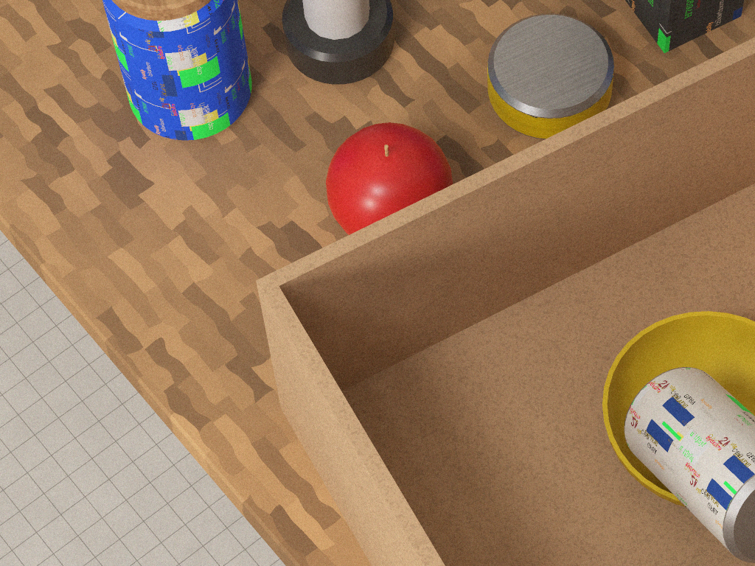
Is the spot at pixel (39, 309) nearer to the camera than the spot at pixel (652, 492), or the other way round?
the spot at pixel (652, 492)
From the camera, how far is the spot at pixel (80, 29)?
approx. 1.53 metres
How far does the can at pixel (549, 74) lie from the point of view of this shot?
approx. 1.45 metres
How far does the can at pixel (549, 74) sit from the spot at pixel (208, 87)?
approx. 0.23 metres
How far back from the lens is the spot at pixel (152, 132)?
approx. 1.49 metres
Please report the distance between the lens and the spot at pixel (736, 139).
approx. 1.37 metres
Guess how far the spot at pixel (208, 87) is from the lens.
approx. 1.43 metres
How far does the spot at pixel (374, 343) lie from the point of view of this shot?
approx. 1.35 metres
